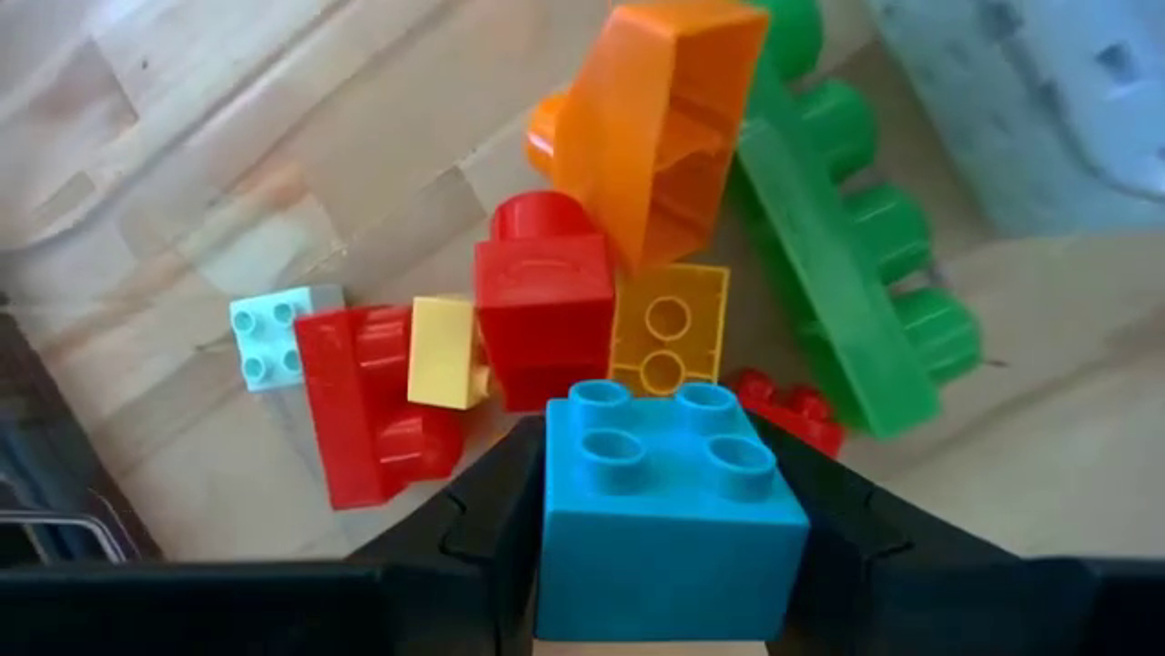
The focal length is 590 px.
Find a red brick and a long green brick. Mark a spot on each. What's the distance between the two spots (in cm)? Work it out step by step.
Red brick: at (543, 314), depth ≈ 13.5 cm
Long green brick: at (847, 237), depth ≈ 15.0 cm
Offset across the image ≈ 7.9 cm
Depth offset = 15.0 − 13.5 = 1.5 cm
Total distance = √(offset across the image² + depth offset²) = √(7.9² + 1.5²) = 8.0 cm
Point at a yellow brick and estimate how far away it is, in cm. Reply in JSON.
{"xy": [668, 327], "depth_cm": 17.0}
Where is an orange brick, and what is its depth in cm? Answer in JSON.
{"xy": [654, 119], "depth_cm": 12.9}
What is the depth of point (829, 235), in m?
0.150
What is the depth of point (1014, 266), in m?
0.176
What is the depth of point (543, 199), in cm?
14.9
